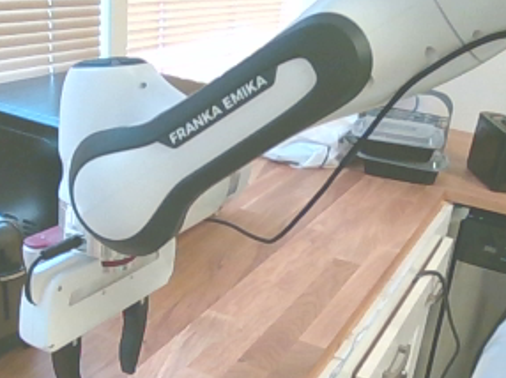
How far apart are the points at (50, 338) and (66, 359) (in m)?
0.06
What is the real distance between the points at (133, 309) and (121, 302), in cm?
4.4
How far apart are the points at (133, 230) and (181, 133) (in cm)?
8.3
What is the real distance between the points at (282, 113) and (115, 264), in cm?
27.7
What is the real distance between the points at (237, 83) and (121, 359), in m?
0.42
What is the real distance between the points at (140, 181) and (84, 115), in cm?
13.6
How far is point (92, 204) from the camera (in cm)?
52.0
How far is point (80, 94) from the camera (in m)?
0.60
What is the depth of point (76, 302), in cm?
65.6
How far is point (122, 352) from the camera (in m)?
0.79
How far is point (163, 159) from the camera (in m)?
0.50
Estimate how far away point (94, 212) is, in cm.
52.2
